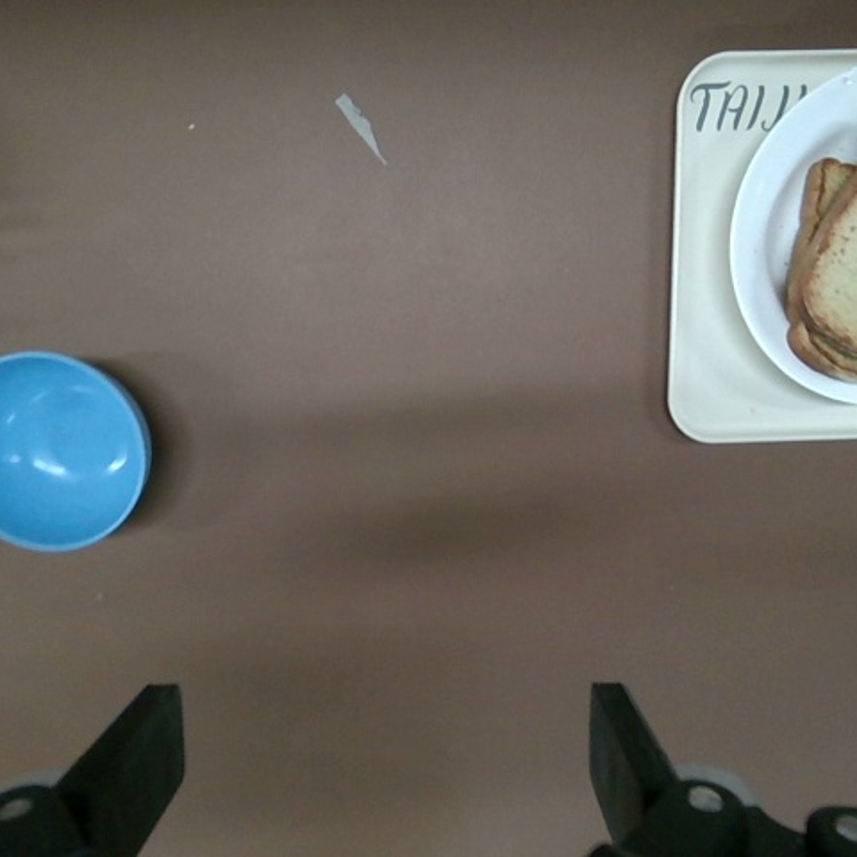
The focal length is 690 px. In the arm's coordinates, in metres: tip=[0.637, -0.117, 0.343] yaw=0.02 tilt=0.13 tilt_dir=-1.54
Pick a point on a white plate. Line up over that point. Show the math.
White plate: pixel (766, 234)
Spot straight below the gripper: (417, 419)
Error right in the picture ≈ 0.244 m
Error up in the picture ≈ 0.127 m
Picture right, in the arm's axes = (cos(yaw), sin(yaw)) = (cos(0.02), sin(0.02)) = (1.000, 0.020)
Picture up, in the arm's axes = (-sin(yaw), cos(yaw)) = (-0.020, 1.000)
Move = error right · picture right + error up · picture up = 0.244 · (1.000, 0.020) + 0.127 · (-0.020, 1.000) = (0.241, 0.132) m
Target = tip + move = (0.637, -0.117) + (0.241, 0.132) = (0.878, 0.015) m
Length of the move = √(0.241² + 0.132²) = 0.275 m
Lined up already (within 0.02 m)? 0.275 ≥ 0.02, so no
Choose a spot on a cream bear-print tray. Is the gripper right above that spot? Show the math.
Cream bear-print tray: pixel (713, 357)
Spot straight below the gripper: (417, 419)
Error right in the picture ≈ 0.216 m
Error up in the picture ≈ 0.042 m
Picture right, in the arm's axes = (cos(yaw), sin(yaw)) = (cos(0.02), sin(0.02)) = (1.000, 0.020)
Picture up, in the arm's axes = (-sin(yaw), cos(yaw)) = (-0.020, 1.000)
Move = error right · picture right + error up · picture up = 0.216 · (1.000, 0.020) + 0.042 · (-0.020, 1.000) = (0.215, 0.046) m
Target = tip + move = (0.637, -0.117) + (0.215, 0.046) = (0.852, -0.071) m
Length of the move = √(0.215² + 0.046²) = 0.220 m
Lined up (within 0.02 m)? 0.220 ≥ 0.02, so no
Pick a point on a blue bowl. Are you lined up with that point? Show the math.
Blue bowl: pixel (43, 449)
Spot straight below the gripper: (417, 419)
Error right in the picture ≈ -0.269 m
Error up in the picture ≈ -0.015 m
Picture right, in the arm's axes = (cos(yaw), sin(yaw)) = (cos(0.02), sin(0.02)) = (1.000, 0.020)
Picture up, in the arm's axes = (-sin(yaw), cos(yaw)) = (-0.020, 1.000)
Move = error right · picture right + error up · picture up = -0.269 · (1.000, 0.020) + (-0.015) · (-0.020, 1.000) = (-0.269, -0.020) m
Target = tip + move = (0.637, -0.117) + (-0.269, -0.020) = (0.368, -0.137) m
Length of the move = √((-0.269)² + (-0.020)²) = 0.270 m
Lined up (within 0.02 m)? 0.270 ≥ 0.02, so no
